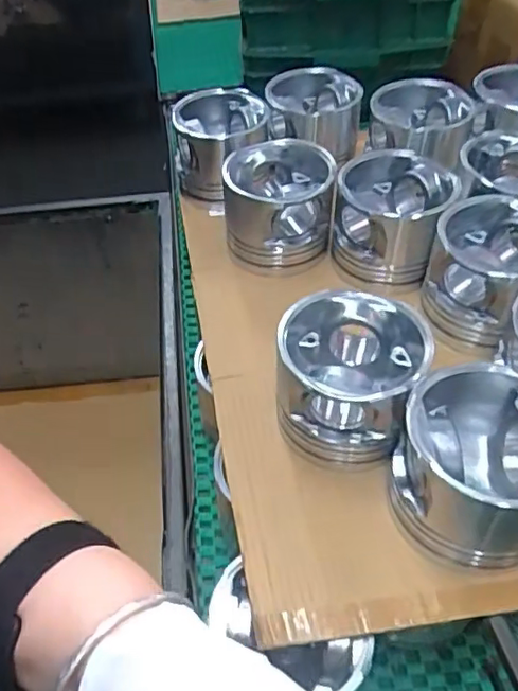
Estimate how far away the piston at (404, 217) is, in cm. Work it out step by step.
Edges: (396, 149), (396, 285)
Real size: about 13.9 cm
Size in the image = 285 - 149 = 136 px
Focal length: about 620 px
Distance from the camera = focal length * real size / size in the image = 620 * 13.9 / 136 = 63.4 cm
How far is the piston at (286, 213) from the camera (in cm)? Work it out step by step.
Edges: (279, 139), (279, 272)
Real size: about 13.9 cm
Size in the image = 272 - 139 = 133 px
Distance from the camera = focal length * real size / size in the image = 620 * 13.9 / 133 = 64.8 cm
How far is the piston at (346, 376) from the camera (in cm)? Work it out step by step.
Edges: (355, 290), (355, 464)
Real size: about 13.7 cm
Size in the image = 464 - 290 = 174 px
Distance from the camera = focal length * real size / size in the image = 620 * 13.7 / 174 = 48.8 cm
